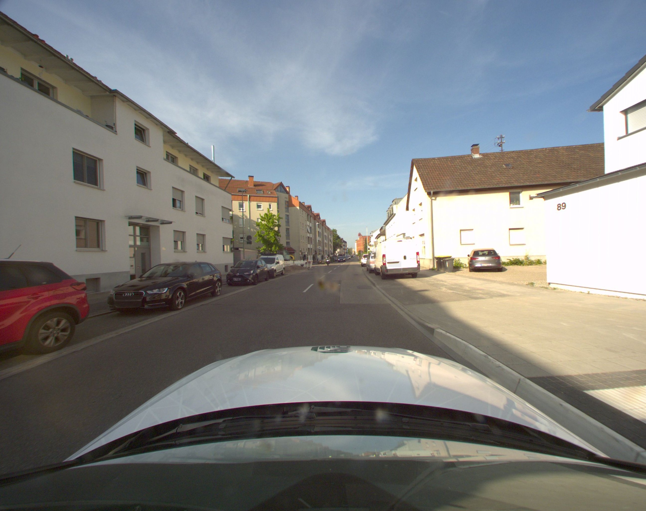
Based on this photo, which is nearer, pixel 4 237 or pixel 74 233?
pixel 4 237

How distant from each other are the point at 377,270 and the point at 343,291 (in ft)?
21.8

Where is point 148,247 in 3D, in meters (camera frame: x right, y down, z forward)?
(-10.42, -0.38, 14.09)

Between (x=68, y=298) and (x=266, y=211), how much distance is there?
1655 inches

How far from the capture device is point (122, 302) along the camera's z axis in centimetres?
646

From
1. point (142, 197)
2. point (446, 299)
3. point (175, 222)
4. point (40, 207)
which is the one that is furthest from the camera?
point (175, 222)

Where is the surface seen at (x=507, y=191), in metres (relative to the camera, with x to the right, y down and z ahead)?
(13.63, -4.71, 18.29)

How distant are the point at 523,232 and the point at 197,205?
24664 millimetres

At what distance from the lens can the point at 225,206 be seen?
22151mm

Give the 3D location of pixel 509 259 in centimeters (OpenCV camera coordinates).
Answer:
(1371, 40, 1823)

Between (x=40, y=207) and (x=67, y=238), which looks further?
(x=67, y=238)

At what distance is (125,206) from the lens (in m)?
12.0

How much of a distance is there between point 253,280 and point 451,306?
10.1 metres

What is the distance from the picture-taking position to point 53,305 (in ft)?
13.3

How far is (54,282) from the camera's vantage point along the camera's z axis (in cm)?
424

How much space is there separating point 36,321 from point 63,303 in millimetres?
412

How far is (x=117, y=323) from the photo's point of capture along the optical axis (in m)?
5.85

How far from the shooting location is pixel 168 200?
14934 mm

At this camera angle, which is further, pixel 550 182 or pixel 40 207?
pixel 550 182

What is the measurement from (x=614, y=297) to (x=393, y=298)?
544 cm

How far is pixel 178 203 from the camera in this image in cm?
1625

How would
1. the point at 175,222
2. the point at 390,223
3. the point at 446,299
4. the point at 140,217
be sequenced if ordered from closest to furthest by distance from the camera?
1. the point at 446,299
2. the point at 140,217
3. the point at 175,222
4. the point at 390,223

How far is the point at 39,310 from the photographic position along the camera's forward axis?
12.7ft
